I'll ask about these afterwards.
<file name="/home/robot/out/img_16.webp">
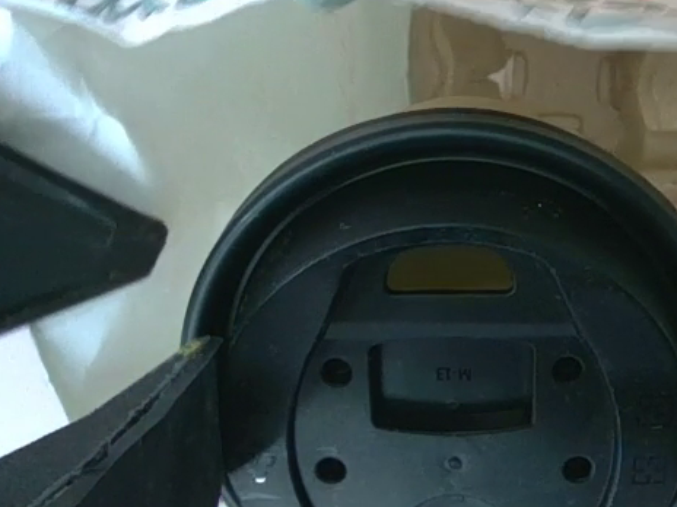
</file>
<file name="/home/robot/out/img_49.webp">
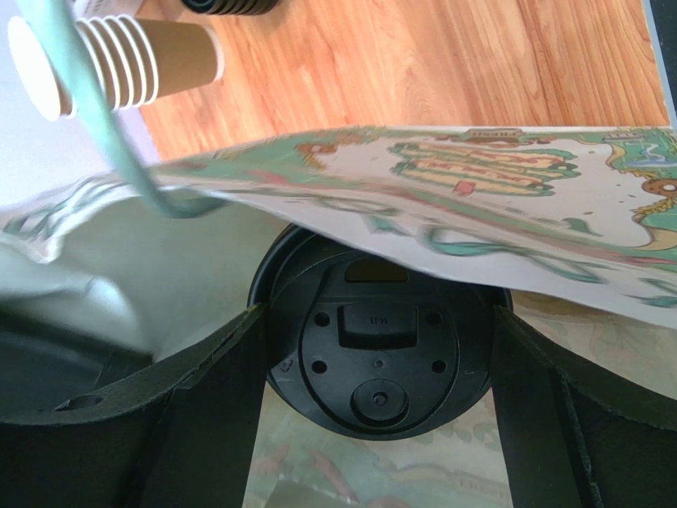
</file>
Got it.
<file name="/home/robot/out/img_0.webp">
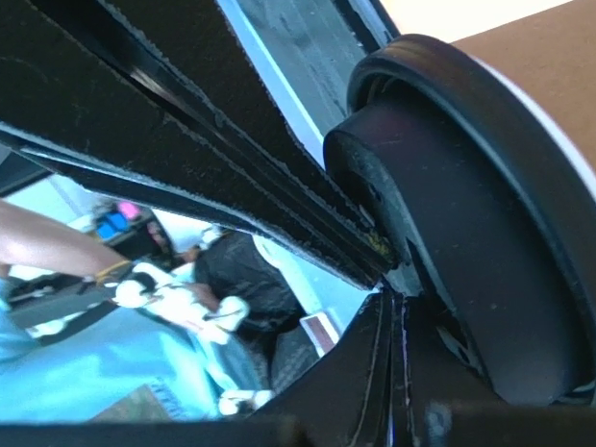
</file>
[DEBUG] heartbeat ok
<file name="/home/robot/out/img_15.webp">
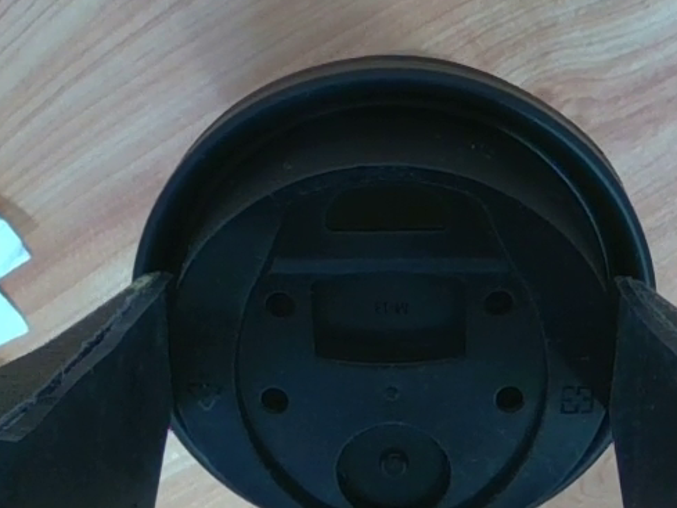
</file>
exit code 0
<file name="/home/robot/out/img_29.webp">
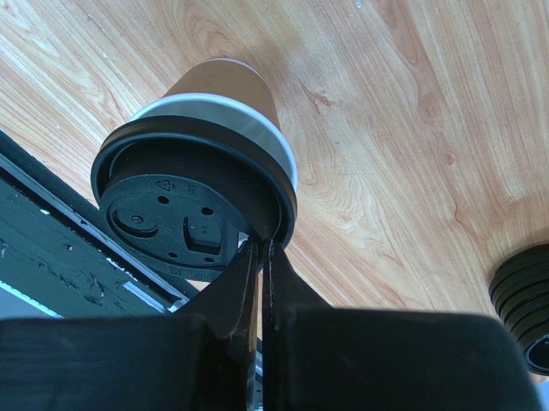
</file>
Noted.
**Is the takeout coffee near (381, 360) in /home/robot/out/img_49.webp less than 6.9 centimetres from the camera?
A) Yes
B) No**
B)

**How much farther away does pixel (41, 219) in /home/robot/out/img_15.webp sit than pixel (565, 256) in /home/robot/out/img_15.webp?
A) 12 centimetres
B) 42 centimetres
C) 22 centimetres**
A)

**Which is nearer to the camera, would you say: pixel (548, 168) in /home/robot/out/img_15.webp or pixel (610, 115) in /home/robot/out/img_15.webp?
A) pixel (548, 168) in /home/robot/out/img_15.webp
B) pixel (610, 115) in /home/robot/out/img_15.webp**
A)

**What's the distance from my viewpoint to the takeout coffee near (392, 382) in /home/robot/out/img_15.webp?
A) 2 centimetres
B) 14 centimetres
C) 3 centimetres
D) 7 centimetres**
B)

